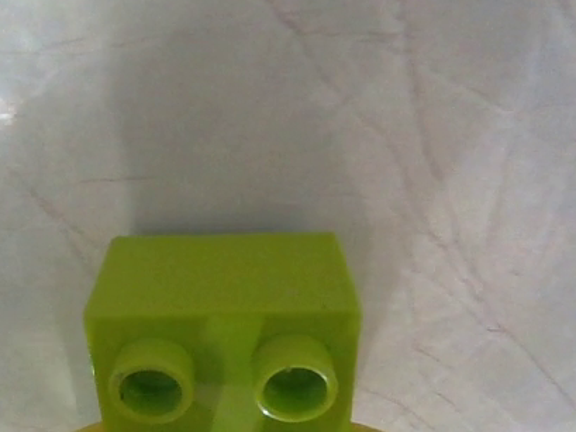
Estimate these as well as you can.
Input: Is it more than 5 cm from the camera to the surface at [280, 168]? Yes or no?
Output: yes
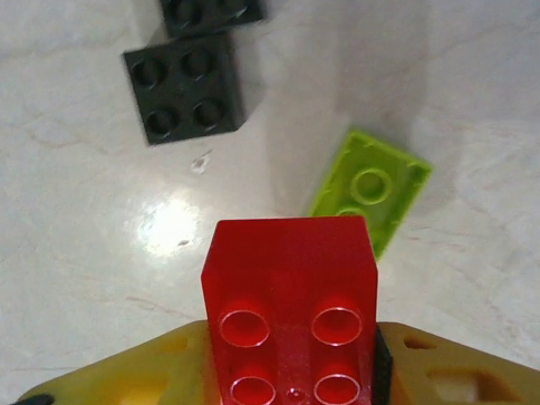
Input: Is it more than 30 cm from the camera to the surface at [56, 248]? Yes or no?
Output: no
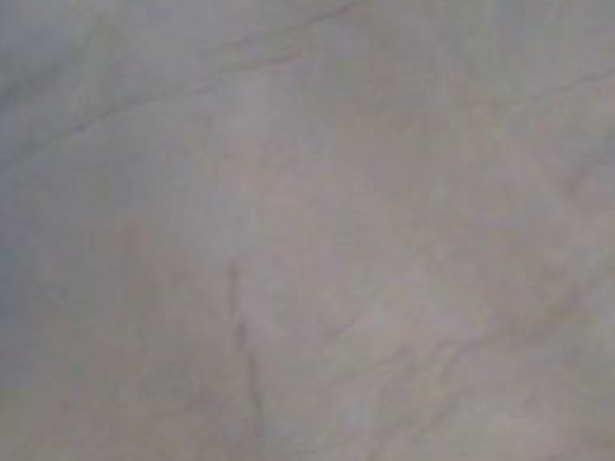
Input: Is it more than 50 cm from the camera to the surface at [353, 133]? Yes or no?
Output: no
